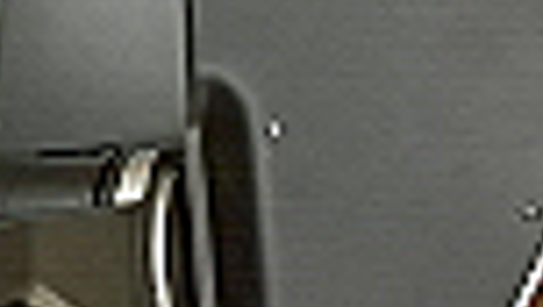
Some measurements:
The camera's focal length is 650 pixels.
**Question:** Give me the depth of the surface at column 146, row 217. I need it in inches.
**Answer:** The camera is separated from the surface at column 146, row 217 by 12.9in.

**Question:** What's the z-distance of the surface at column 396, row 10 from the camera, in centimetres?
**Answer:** From the viewpoint of this photo, the surface at column 396, row 10 is 41.5cm away.

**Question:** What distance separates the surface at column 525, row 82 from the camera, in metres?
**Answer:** The estimated depth of the surface at column 525, row 82 from the camera is 0.403m.

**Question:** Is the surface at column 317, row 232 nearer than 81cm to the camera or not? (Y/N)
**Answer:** Y

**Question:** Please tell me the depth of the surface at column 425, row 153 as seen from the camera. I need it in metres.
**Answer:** The surface at column 425, row 153 lies at roughly 0.407m from the camera.

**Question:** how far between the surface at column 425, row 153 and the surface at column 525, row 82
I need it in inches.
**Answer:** The actual distance between the surface at column 425, row 153 and the surface at column 525, row 82 is close to 2.7in.

